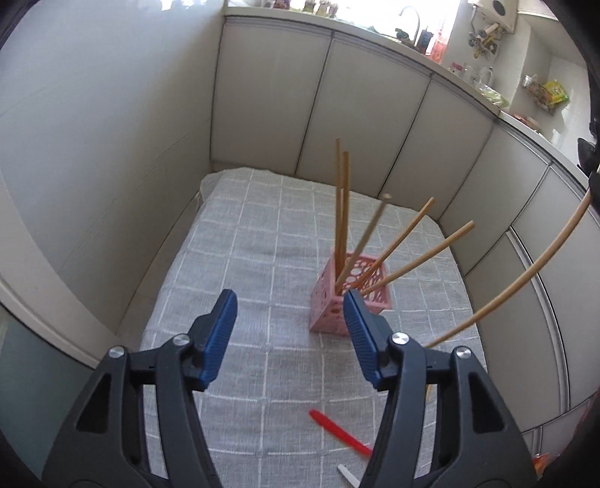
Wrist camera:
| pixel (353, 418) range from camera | 21 centimeters |
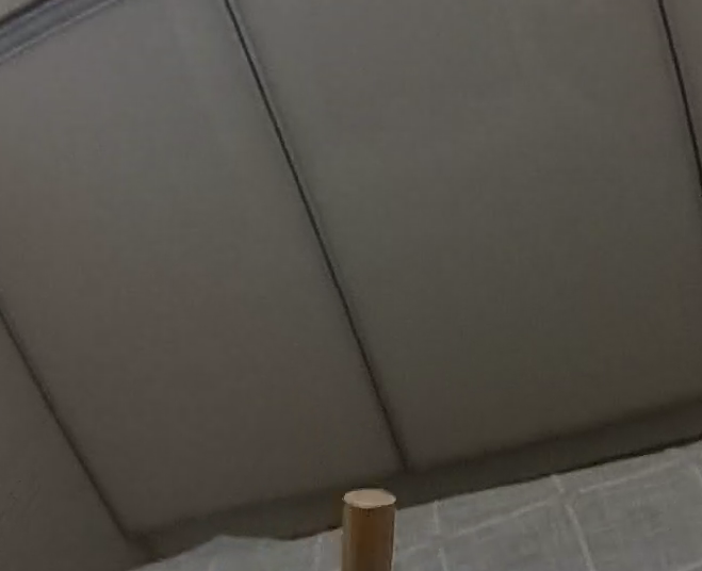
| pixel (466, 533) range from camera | 40 centimeters |
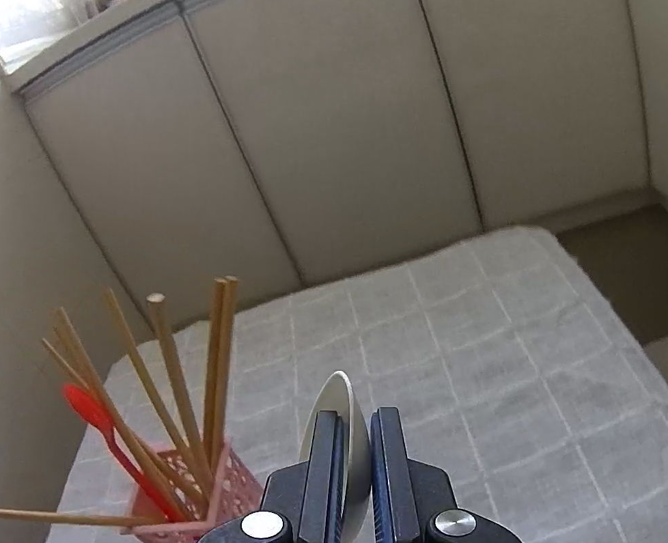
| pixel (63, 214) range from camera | 92 centimeters |
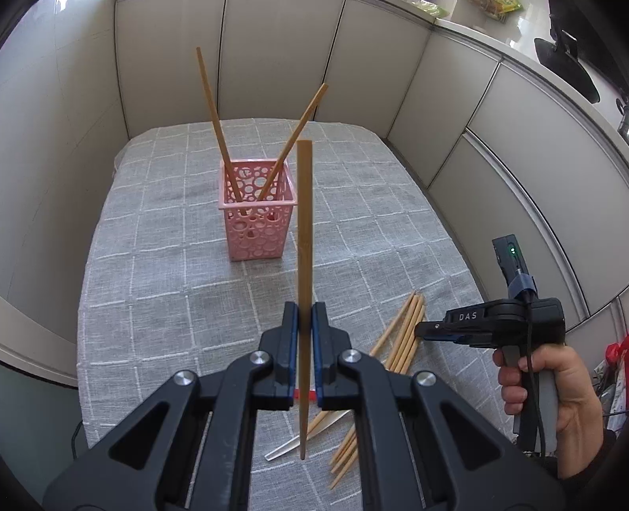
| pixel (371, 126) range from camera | 98 centimeters |
